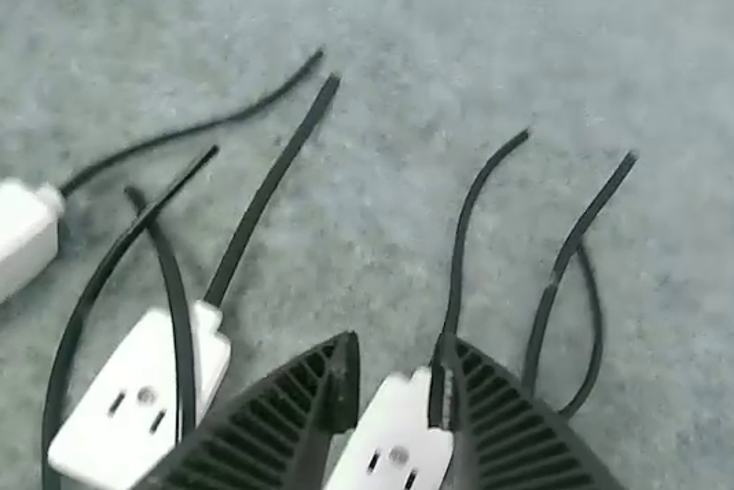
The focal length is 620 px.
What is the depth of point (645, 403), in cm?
24.1
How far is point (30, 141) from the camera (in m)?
0.223
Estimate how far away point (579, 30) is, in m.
0.356
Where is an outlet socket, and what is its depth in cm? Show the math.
Pixel: (388, 475)
Endpoints: (349, 439), (440, 485)
Apparent span = sqrt((440 - 349)^2 + (485 - 439)^2) = 102 px
Real span: about 3.1 cm
Depth = focal length * real span / apparent span = 620 * 3.1 / 102 = 18.8 cm
